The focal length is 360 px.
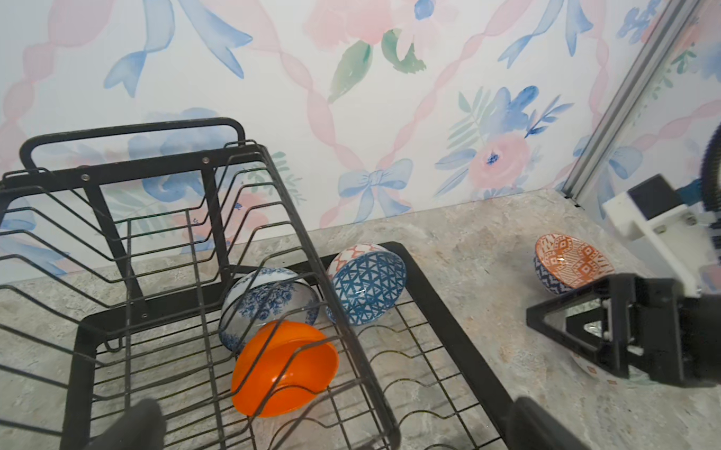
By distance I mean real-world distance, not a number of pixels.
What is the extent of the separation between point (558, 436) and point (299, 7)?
1.508ft

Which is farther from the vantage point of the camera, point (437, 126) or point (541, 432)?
point (437, 126)

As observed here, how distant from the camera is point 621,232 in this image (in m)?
0.310

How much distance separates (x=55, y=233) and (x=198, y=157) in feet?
1.062

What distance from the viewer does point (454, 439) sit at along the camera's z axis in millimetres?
417

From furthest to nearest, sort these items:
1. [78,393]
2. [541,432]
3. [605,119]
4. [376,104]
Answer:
[605,119]
[376,104]
[78,393]
[541,432]

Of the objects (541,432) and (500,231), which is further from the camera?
(500,231)

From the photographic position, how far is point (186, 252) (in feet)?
1.829

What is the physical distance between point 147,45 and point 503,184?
2.240 feet

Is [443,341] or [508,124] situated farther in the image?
[508,124]

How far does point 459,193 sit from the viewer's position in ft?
2.441

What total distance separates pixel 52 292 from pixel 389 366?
46.5 cm

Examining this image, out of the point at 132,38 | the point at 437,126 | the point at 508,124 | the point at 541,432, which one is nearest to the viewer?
the point at 541,432

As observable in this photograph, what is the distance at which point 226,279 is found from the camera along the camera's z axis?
1.366 ft

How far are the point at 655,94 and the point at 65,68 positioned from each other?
0.940 metres

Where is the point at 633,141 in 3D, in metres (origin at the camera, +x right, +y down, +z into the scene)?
(0.543, -0.158, 0.747)

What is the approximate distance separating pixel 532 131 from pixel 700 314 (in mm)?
516

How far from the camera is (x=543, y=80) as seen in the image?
646 mm

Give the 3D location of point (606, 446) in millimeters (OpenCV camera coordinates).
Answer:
(285, 240, 442)

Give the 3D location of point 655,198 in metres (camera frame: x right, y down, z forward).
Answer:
(0.234, -0.021, 0.301)

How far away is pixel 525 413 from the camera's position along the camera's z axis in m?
0.091

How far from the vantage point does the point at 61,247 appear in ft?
1.578

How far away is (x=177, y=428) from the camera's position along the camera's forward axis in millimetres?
372
